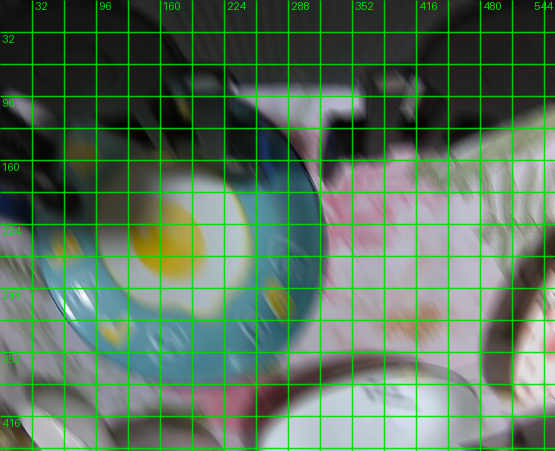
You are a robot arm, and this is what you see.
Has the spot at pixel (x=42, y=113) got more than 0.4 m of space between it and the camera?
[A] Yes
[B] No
B
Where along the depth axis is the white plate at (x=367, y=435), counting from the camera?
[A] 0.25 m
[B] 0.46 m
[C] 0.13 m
A
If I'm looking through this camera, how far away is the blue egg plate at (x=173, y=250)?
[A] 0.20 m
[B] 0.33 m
A
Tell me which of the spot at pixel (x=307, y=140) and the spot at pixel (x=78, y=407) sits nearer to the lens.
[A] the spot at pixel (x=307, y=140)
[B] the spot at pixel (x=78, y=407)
A
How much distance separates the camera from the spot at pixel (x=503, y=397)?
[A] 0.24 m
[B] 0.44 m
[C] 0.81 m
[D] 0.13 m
A
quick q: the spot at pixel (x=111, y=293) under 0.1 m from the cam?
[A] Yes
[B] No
B
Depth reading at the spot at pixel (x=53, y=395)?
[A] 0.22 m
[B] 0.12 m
A
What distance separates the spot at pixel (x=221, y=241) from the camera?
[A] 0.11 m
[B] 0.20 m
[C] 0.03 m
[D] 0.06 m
B
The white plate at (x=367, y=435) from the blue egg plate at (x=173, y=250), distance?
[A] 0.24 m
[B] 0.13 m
A
